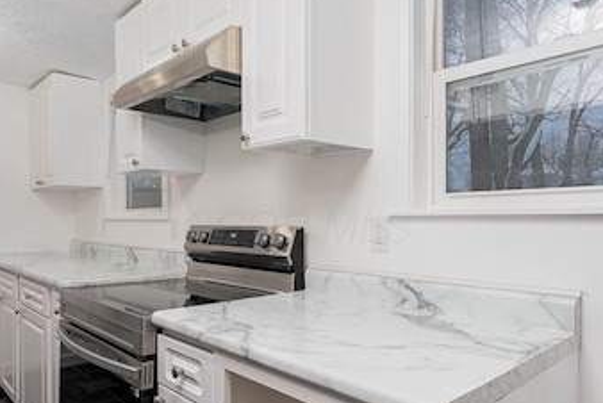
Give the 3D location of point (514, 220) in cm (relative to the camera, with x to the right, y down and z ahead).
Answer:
(59, 6, 127)

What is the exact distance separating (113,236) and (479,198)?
270cm

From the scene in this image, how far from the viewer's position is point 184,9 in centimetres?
189

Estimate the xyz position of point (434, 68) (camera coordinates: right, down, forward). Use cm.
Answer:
(44, -44, 156)

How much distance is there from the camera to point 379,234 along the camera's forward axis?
5.19 ft

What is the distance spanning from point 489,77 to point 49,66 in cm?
294

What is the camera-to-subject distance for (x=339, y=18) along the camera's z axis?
1.51 meters

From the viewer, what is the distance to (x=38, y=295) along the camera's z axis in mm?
2263

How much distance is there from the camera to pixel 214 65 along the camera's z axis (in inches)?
61.7

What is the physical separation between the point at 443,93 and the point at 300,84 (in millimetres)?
486

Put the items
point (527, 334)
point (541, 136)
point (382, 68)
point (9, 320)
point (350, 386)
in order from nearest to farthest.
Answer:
point (350, 386) < point (527, 334) < point (541, 136) < point (382, 68) < point (9, 320)

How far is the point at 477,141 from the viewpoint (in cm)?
146

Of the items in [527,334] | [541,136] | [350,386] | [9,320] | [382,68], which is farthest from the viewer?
[9,320]

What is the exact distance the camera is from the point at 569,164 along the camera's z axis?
1259mm

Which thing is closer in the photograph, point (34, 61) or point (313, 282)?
point (313, 282)

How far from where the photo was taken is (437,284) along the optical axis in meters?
1.39

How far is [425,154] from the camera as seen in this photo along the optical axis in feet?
5.04

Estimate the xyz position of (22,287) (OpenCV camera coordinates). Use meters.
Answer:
(-1.56, 0.49, 2.50)

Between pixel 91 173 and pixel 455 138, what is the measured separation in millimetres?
2792

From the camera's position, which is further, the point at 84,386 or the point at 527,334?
the point at 84,386

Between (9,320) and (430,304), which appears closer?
(430,304)

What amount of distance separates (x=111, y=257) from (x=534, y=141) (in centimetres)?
283

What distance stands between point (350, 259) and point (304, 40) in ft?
2.53
